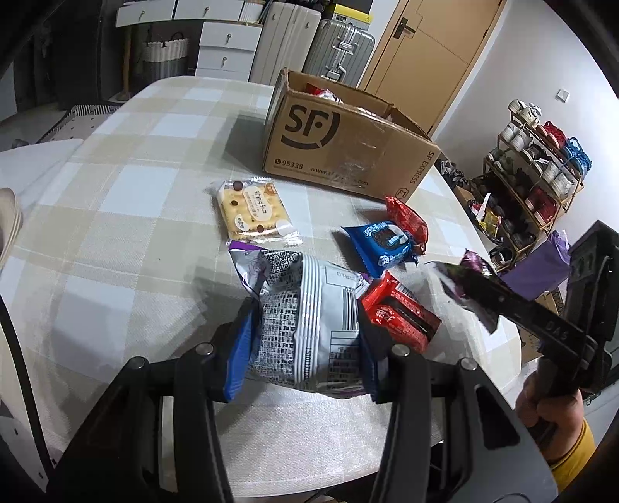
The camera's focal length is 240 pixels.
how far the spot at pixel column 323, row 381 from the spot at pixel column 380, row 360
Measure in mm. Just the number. 31
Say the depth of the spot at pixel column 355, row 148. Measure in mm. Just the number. 266
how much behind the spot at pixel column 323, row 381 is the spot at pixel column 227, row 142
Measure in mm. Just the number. 232
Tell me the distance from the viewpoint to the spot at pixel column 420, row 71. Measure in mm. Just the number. 1735
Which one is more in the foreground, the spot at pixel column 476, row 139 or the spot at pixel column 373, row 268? spot at pixel column 373, row 268
